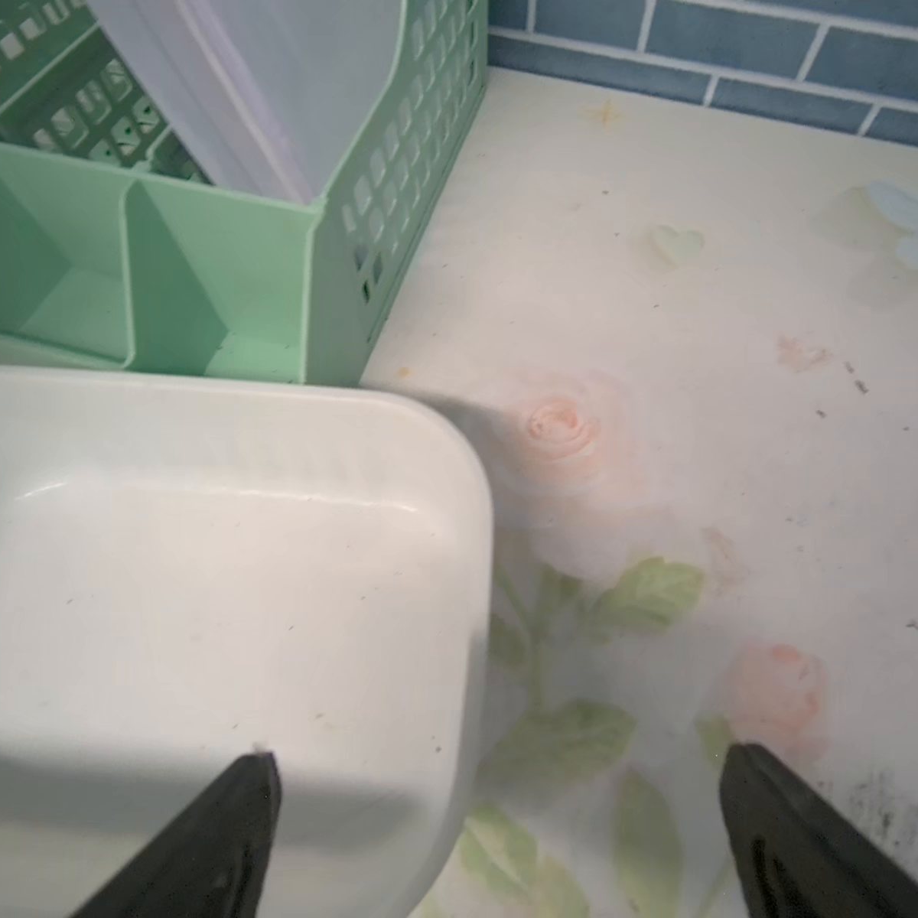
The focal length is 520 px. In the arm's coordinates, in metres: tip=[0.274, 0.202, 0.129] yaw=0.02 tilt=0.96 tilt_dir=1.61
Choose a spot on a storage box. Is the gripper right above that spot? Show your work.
Storage box: at (220, 446)
Where the gripper would land: (489, 772)
Error right in the picture ≈ -0.122 m
Error up in the picture ≈ 0.118 m
Picture right, in the arm's axes = (cos(yaw), sin(yaw)) = (cos(0.02), sin(0.02)) = (1.000, 0.020)
Picture up, in the arm's axes = (-sin(yaw), cos(yaw)) = (-0.020, 1.000)
Move = error right × picture right + error up × picture up = -0.122 × (1.000, 0.020) + 0.118 × (-0.020, 1.000) = (-0.124, 0.116) m
Target = tip + move = (0.274, 0.202) + (-0.124, 0.116) = (0.150, 0.318) m
Length of the move = √((-0.124)² + 0.116²) = 0.170 m
Lined up (within 0.02 m)? 0.170 ≥ 0.02, so no
